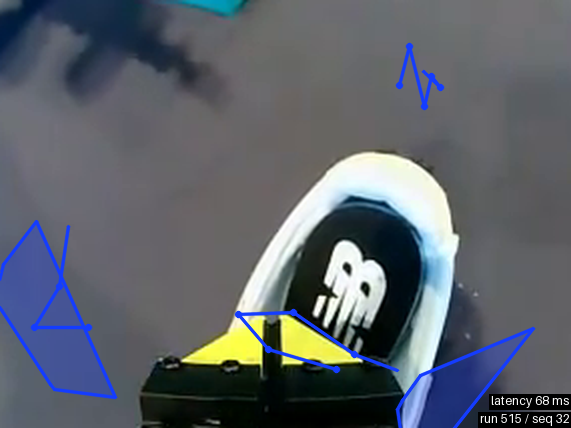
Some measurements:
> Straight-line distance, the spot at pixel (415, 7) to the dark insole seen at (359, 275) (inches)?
9.2 inches
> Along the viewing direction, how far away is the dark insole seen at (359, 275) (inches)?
6.5 inches
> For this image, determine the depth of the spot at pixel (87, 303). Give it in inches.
11.5 inches
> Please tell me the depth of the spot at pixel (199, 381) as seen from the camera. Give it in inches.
3.3 inches
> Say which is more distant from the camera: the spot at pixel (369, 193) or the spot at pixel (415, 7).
the spot at pixel (415, 7)
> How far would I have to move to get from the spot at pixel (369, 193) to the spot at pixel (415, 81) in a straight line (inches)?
6.4 inches
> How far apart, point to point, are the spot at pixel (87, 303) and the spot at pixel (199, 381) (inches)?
9.8 inches
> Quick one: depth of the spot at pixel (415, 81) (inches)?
10.9 inches
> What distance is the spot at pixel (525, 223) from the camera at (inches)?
9.5 inches
